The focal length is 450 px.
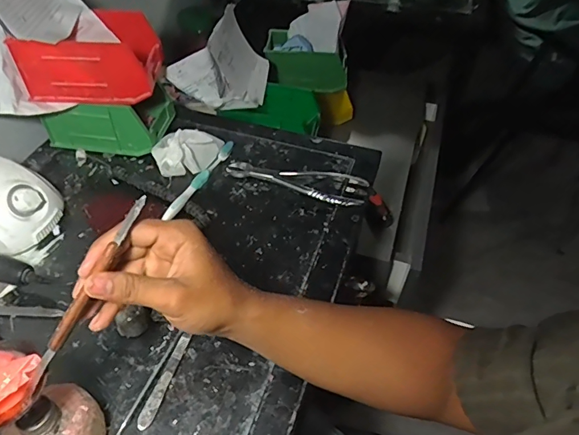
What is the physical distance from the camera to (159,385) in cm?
42.3

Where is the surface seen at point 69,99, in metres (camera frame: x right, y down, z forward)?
(-0.294, -0.158, 0.590)

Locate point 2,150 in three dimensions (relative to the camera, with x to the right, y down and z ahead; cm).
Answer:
(-40.8, -9.5, 62.2)

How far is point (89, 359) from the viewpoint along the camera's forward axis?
0.44m

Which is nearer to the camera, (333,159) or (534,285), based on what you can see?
(333,159)

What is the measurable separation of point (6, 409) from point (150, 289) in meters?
0.13

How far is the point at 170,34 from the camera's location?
99.1 cm

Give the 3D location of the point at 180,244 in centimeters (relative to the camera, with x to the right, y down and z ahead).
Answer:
(-8.7, 2.2, 35.5)

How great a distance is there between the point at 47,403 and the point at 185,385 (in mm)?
123

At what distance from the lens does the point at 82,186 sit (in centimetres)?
60.9

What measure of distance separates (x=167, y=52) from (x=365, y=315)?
0.83 meters

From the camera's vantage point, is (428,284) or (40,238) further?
(428,284)

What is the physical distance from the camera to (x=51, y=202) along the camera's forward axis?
0.54 metres

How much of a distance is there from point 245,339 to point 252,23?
3.053 ft

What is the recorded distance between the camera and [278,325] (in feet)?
1.26

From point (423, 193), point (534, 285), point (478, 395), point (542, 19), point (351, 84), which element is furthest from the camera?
point (534, 285)

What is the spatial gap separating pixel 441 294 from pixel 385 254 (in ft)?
2.35

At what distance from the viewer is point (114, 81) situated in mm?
575

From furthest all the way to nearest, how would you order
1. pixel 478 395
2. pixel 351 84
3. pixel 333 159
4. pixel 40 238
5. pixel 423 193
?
pixel 351 84, pixel 423 193, pixel 333 159, pixel 40 238, pixel 478 395

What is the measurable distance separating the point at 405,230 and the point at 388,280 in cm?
10.0

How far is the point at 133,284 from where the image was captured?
0.33 meters

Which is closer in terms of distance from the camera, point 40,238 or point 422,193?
point 40,238

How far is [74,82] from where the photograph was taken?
57.5cm
